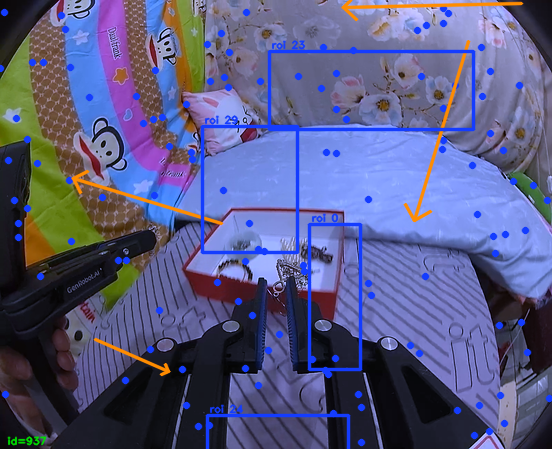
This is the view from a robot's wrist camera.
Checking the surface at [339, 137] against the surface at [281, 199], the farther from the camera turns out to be the surface at [339, 137].
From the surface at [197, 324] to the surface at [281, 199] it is 32 cm.
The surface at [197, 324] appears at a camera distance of 29 cm.
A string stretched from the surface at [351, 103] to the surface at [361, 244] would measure 85 cm.
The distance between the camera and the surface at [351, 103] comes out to 87 cm.
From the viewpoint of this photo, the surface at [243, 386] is 21 cm away.
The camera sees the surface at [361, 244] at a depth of 38 cm.
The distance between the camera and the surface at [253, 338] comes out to 7 cm.
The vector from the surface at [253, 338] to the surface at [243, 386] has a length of 20 cm.
